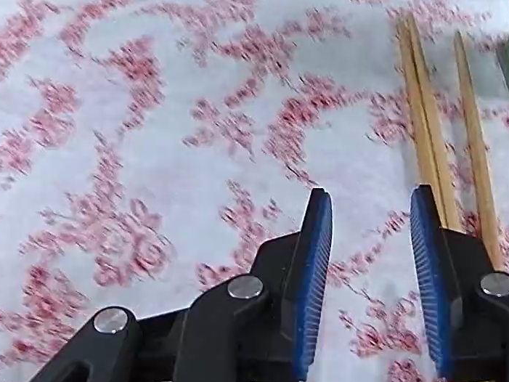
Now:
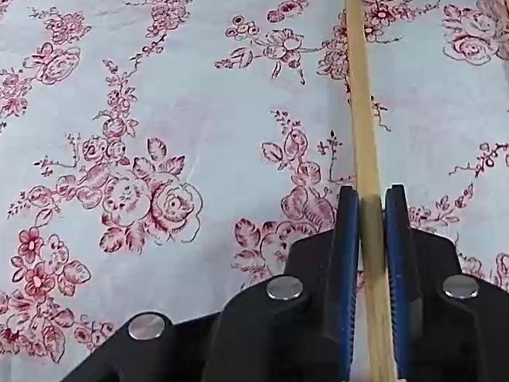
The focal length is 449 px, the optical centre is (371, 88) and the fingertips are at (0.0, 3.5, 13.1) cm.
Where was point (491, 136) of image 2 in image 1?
[399, 206]
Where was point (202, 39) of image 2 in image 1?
[173, 118]
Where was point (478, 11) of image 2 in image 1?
[400, 98]
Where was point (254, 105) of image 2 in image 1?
[214, 177]
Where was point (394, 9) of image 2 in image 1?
[329, 98]
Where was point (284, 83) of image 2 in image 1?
[237, 160]
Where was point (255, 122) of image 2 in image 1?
[215, 190]
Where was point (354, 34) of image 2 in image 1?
[295, 119]
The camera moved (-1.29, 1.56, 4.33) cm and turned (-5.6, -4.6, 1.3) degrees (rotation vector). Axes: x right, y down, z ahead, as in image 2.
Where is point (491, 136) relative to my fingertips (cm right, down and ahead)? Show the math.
Same point in image 1: (399, 206)
Lens distortion: small
With the camera's turn undone = (399, 206) rotated by (5.6, 4.6, -1.3) degrees = (437, 160)
Shift in x = 437 − 491 = -54 px
Pixels from centre = 437 − 371 = 66 px
Depth = (focal length × move right − pixels from centre × move ahead) / shift = (449 × (-1.29) − 66 × 4.33) / (-54) = (-579.21 − 285.78) / (-54) = -864.99 / (-54) = 16.0 cm
Right of the camera = (x − centre x) × depth / focal length = (491 − 371) × 16.0 / 449 = 4.3 cm
Down from the camera = (y − centre y) × depth / focal length = (136 − 88) × 16.0 / 449 = 1.7 cm
Offset = (right, down, depth) − fingertips = (4.3, 1.7, 16.0) − (0.0, 3.5, 13.1) = (4.3, -1.8, 2.9) cm
If I closed now, would that point be between the fingertips? no
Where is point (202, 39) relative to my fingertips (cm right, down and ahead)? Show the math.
Same point in image 1: (173, 118)
Lens distortion: too large to triangulate
Depth by eye ≈ 16.6 cm
Right of the camera ≈ -6.6 cm
Down from the camera ≈ -1.9 cm
Offset = (right, down, depth) − fingertips = (-6.6, -1.9, 16.6) − (0.0, 3.5, 13.1) = (-6.6, -5.4, 3.5) cm
If I closed now, would that point be between the fingertips? no
